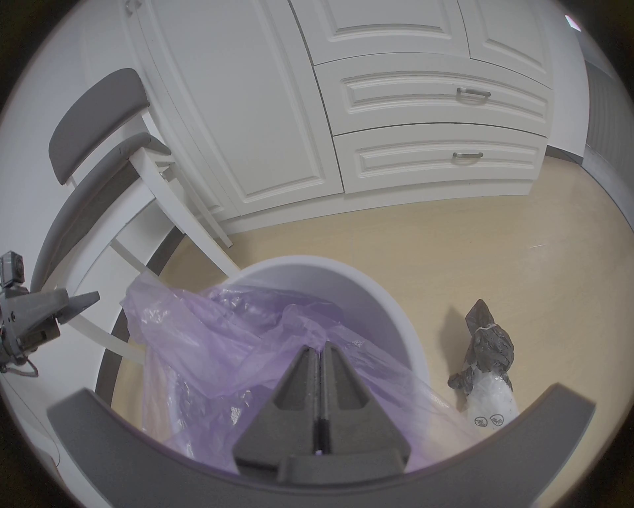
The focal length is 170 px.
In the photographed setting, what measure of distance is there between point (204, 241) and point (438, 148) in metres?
0.607

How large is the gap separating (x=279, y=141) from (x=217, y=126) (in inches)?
7.63

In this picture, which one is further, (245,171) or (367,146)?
(245,171)

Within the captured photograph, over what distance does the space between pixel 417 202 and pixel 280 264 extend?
563 mm

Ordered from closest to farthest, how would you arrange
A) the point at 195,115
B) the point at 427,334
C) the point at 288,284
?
the point at 288,284, the point at 427,334, the point at 195,115

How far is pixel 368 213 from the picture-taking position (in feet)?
1.860

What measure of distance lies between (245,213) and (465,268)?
28.37 inches

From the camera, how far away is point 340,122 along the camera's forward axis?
14.38 inches

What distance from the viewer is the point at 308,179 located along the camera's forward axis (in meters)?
0.505

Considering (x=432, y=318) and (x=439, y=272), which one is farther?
(x=439, y=272)

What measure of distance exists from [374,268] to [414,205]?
0.293 m

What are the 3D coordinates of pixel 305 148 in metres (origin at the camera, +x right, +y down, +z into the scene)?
(-0.033, -0.293, 0.427)

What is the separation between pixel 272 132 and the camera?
1.294ft

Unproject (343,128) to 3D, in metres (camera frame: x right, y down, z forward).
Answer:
(0.067, -0.321, 0.376)

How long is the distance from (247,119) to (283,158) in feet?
0.487

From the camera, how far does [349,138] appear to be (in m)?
0.393

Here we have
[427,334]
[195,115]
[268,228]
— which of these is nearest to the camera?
[427,334]

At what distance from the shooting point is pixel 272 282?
175 millimetres

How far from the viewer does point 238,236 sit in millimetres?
698

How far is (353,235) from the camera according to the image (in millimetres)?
515

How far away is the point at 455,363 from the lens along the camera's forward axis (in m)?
0.225

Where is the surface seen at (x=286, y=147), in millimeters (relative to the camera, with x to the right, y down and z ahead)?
(-87, -299, 427)

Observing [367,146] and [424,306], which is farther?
[367,146]
